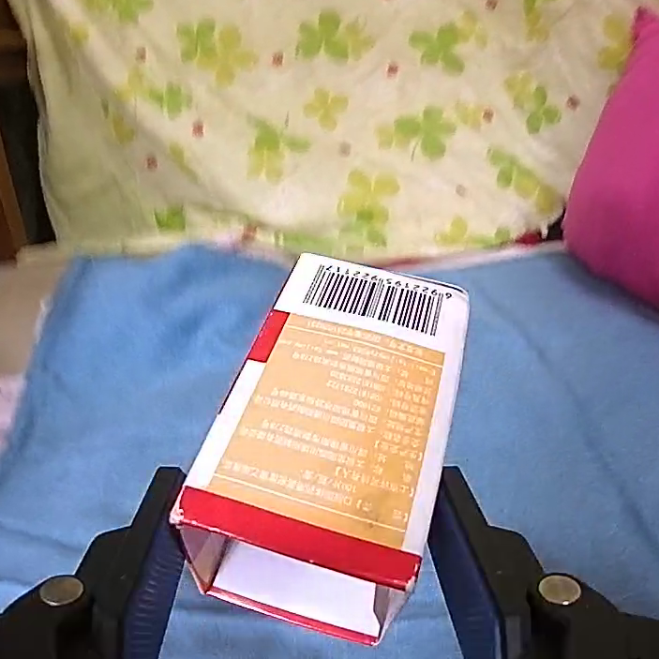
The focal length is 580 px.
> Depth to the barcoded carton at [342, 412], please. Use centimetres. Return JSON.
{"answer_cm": 11.1}
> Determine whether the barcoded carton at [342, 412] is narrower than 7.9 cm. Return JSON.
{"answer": true}
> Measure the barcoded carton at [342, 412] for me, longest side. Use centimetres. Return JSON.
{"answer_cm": 8.6}
